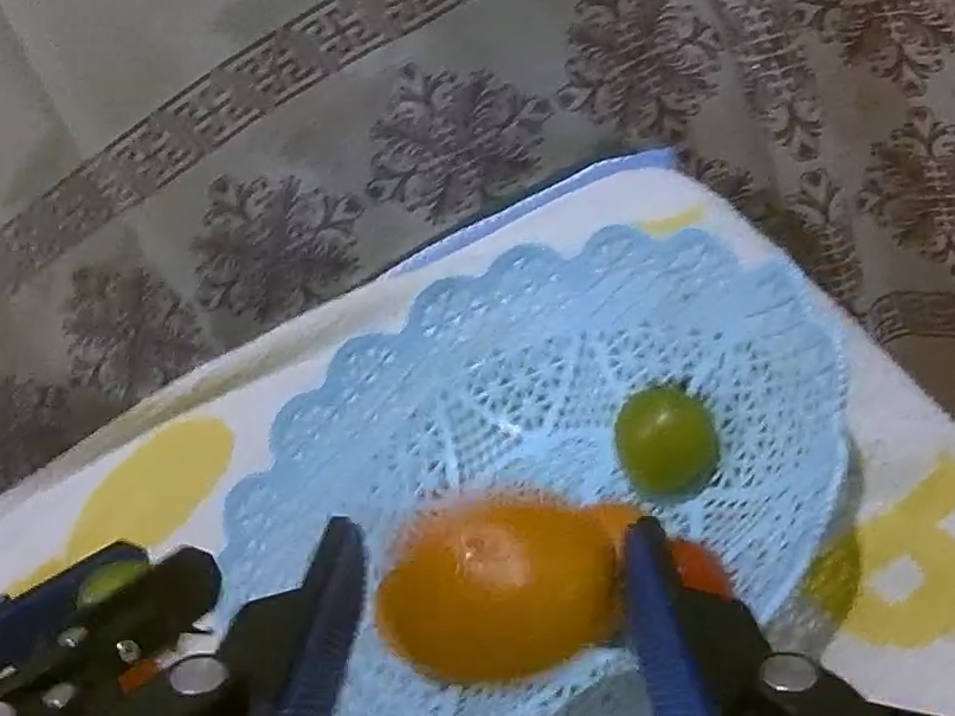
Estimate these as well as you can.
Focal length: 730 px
**In comparison with the light blue basket at pixel (504, 378), is the green tomato at pixel (662, 431) positioned left or right in the photo?
(A) left
(B) right**
B

**Does the width of the green tomato at pixel (662, 431) fall short of 7 cm?
(A) Yes
(B) No**
A

